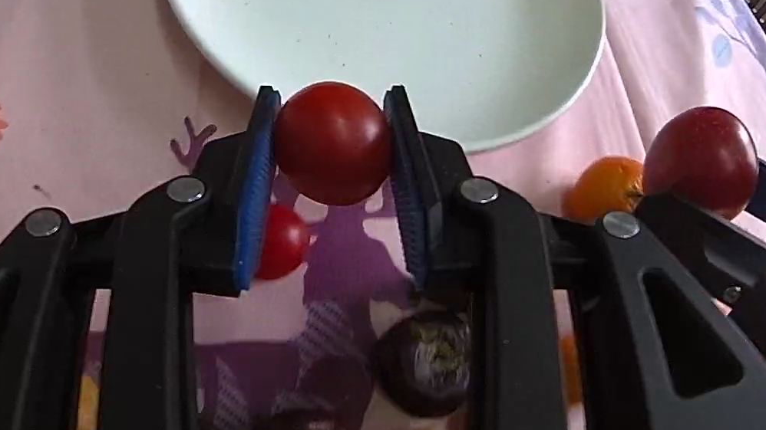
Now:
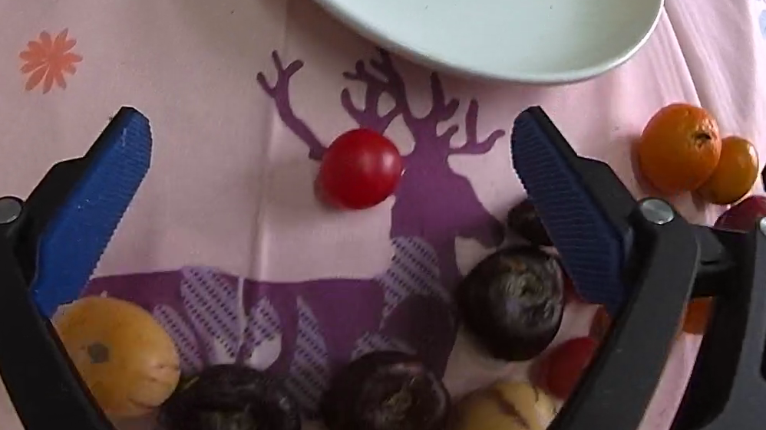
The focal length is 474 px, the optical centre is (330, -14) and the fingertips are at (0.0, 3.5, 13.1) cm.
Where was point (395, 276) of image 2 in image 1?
[310, 338]
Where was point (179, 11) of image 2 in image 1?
[96, 74]
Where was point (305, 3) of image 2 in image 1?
[211, 68]
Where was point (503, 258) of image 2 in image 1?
[415, 325]
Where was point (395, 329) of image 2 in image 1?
[311, 388]
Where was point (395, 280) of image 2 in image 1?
[310, 343]
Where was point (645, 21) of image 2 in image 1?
[582, 68]
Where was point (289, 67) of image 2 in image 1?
[202, 133]
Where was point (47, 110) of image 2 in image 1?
out of view
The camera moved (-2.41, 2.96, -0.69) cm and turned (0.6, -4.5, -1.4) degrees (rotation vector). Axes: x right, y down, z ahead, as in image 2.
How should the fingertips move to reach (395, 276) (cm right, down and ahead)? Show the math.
Match in image 1: (310, 338)
Lens distortion: too large to triangulate
Depth by eye ≈ 15.1 cm
Right of the camera ≈ 2.4 cm
Down from the camera ≈ 10.8 cm
From the fingertips = (right, down, depth) - fingertips = (2.4, 10.8, 15.1) - (0.0, 3.5, 13.1) = (2.4, 7.3, 2.0) cm
If I closed now, would that point be between the fingertips? no
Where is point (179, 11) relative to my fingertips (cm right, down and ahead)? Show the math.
Match in image 1: (96, 74)
Lens distortion: too large to triangulate
Depth by eye ≈ 21.7 cm
Right of the camera ≈ -7.2 cm
Down from the camera ≈ 1.2 cm
From the fingertips = (right, down, depth) - fingertips = (-7.2, 1.2, 21.7) - (0.0, 3.5, 13.1) = (-7.2, -2.3, 8.6) cm
If I closed now, would that point be between the fingertips? no
